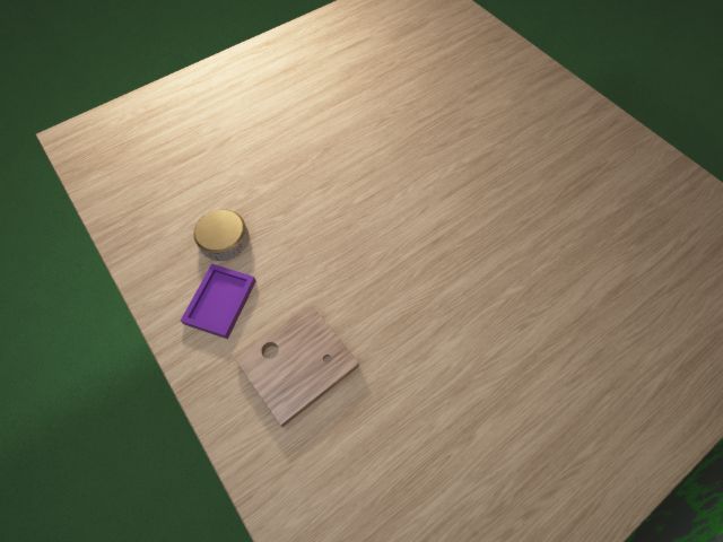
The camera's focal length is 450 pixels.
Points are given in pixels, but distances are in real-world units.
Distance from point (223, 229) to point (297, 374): 271 mm
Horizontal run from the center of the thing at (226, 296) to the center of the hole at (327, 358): 199 mm
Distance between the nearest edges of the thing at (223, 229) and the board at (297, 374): 154 mm
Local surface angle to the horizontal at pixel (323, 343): 0 deg
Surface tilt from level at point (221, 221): 0 deg
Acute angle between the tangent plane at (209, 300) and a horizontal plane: 0 deg
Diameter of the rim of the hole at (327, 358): 12 mm
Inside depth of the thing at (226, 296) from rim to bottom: 8 mm
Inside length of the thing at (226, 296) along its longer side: 87 mm
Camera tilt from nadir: 27 deg
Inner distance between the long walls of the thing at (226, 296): 59 mm
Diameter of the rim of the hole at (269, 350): 25 mm
